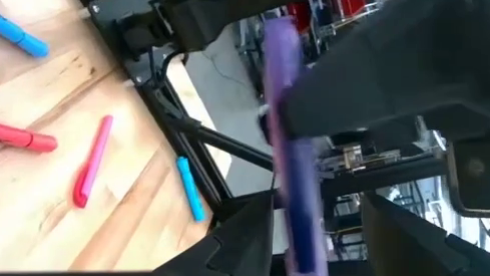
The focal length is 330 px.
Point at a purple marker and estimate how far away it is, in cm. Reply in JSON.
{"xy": [294, 152], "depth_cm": 9.9}
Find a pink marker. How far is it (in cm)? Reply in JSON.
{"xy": [86, 176], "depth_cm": 38.7}
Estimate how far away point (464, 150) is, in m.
0.16
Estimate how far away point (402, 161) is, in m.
0.59
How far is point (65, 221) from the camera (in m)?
0.35
